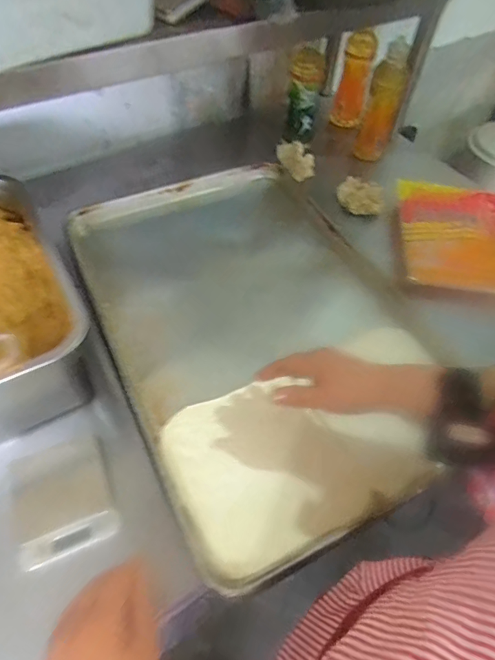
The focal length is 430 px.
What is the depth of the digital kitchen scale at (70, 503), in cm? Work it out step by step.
Endpoints: (44, 450), (73, 552)
True size ≈ 12.5 cm
Apparent size = √((73 − 44)² + (552 − 450)²) = 106 px
Depth = focal length × true size ÷ apparent size = 430 × 12.5 ÷ 106 = 50.7 cm
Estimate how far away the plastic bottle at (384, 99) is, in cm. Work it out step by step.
Endpoints: (402, 37), (367, 161)
True size ≈ 27.1 cm
Apparent size = √((402 − 367)² + (161 − 37)²) = 129 px
Depth = focal length × true size ÷ apparent size = 430 × 27.1 ÷ 129 = 90.3 cm
